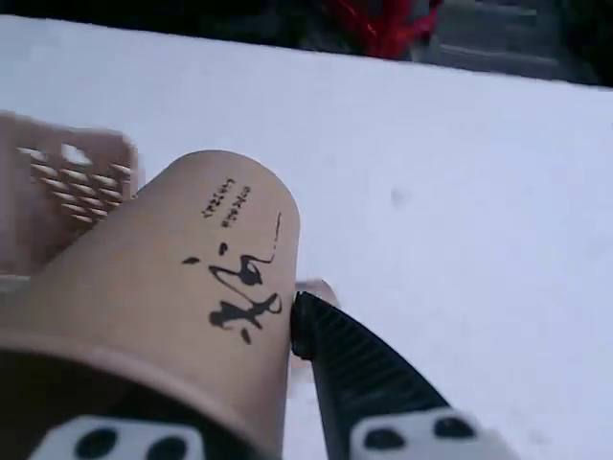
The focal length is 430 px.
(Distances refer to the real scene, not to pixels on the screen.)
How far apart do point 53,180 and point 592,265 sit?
1.451 ft

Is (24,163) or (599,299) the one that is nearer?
(24,163)

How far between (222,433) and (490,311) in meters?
0.340

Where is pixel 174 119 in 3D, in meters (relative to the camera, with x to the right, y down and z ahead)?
(-0.114, -0.093, 0.392)

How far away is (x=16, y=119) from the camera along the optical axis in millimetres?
220

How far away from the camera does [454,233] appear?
39.2cm

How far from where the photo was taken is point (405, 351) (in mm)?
349

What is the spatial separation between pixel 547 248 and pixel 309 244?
22.1 centimetres

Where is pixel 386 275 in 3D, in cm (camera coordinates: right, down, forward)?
(7.2, 4.4, 36.9)

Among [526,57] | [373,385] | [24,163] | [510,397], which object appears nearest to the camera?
[373,385]

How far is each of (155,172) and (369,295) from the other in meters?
0.208

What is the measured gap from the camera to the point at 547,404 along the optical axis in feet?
1.147

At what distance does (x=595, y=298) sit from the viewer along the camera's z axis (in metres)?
0.390

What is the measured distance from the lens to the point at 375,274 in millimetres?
369

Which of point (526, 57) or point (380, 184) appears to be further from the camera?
point (526, 57)

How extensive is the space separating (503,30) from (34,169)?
60.62 inches

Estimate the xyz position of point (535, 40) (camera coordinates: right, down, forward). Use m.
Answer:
(0.759, -0.591, 1.412)

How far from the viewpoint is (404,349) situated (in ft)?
1.146

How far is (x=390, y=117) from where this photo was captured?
42.8 cm

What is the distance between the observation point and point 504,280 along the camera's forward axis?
38.3 cm

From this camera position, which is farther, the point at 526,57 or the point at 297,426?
the point at 526,57

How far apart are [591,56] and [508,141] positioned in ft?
3.543

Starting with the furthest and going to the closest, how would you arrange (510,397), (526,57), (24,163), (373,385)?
(526,57) > (510,397) > (24,163) > (373,385)
